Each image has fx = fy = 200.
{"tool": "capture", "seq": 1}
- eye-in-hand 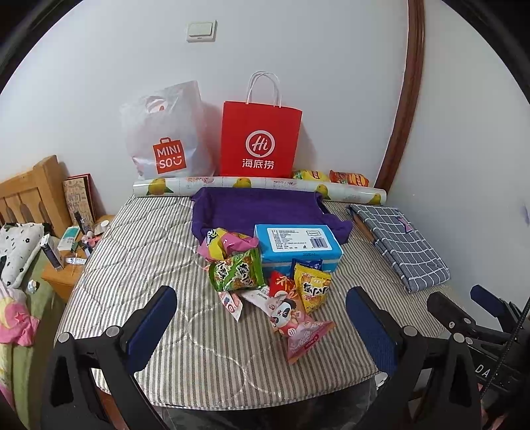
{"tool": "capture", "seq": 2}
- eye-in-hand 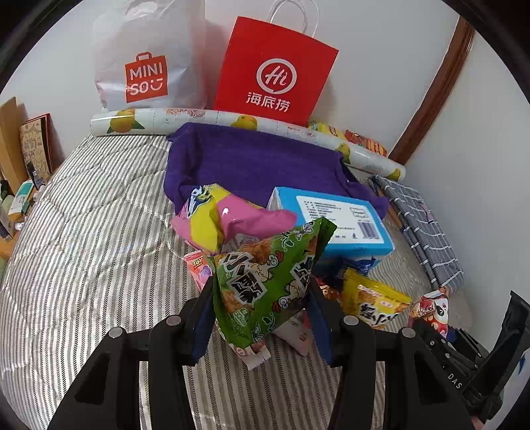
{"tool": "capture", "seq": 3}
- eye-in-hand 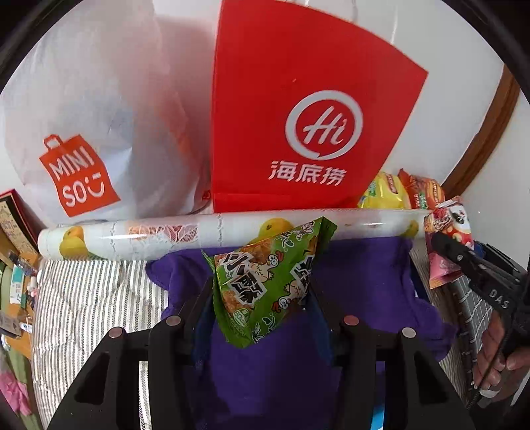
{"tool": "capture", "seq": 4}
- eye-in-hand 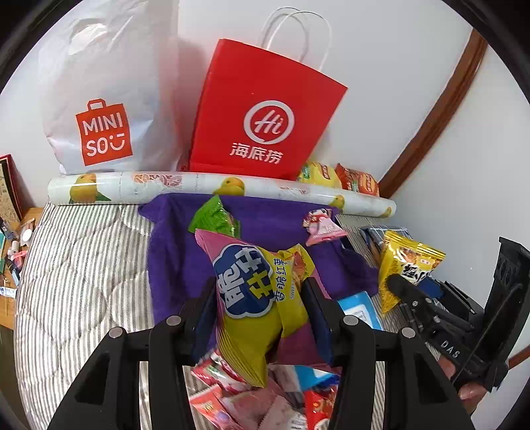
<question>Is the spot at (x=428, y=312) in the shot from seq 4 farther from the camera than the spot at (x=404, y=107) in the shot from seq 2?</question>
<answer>Nope.</answer>
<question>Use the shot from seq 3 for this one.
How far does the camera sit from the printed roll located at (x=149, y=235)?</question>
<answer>7.4 in.</answer>
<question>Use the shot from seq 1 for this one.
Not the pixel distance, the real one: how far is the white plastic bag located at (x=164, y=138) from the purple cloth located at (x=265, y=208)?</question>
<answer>13.4 in.</answer>
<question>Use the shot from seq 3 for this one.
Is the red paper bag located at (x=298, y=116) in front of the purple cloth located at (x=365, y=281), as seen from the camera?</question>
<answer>Yep.</answer>
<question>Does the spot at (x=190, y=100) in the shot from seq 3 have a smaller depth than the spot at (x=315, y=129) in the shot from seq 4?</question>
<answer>Yep.</answer>
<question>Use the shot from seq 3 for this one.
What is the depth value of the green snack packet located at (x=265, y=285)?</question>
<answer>3.7 in.</answer>
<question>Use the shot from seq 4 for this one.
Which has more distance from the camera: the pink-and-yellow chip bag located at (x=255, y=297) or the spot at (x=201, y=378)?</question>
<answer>The spot at (x=201, y=378).</answer>
